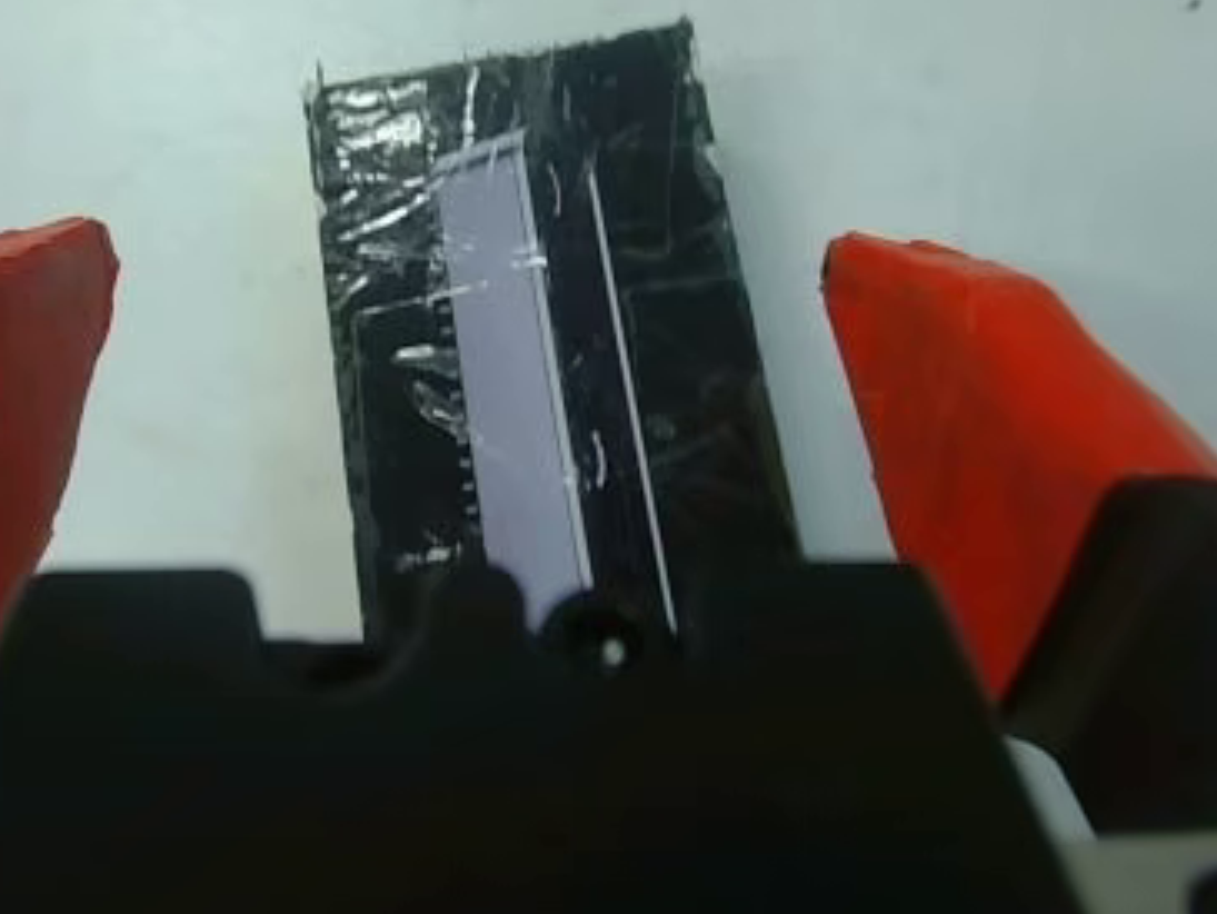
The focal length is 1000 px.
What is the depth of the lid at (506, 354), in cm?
13.3
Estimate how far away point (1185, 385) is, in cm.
14.5
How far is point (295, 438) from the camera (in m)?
0.158
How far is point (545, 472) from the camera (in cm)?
13.1
